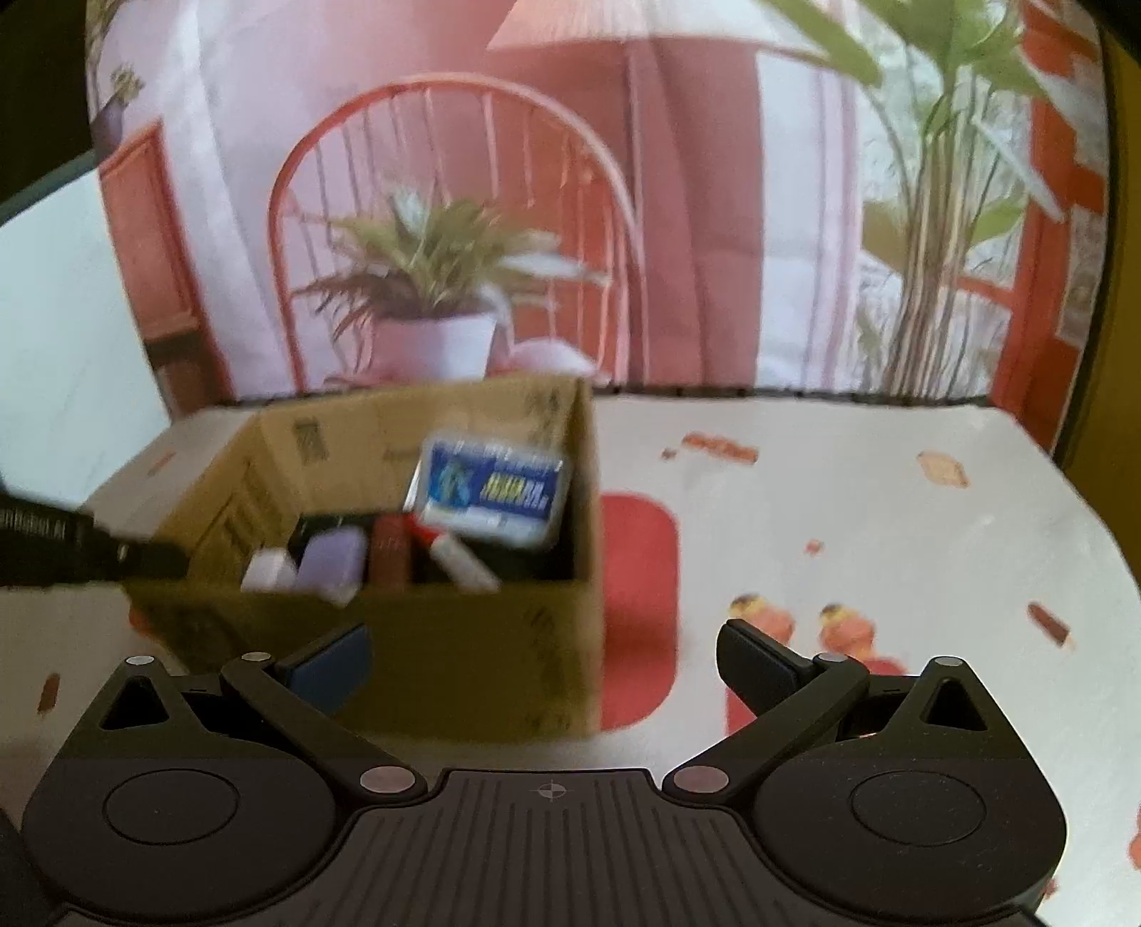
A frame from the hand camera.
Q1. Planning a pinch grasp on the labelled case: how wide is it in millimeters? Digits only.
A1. 54

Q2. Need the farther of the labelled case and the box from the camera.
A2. labelled case

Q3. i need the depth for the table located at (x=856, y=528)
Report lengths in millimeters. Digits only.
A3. 304

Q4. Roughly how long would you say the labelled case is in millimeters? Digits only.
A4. 80

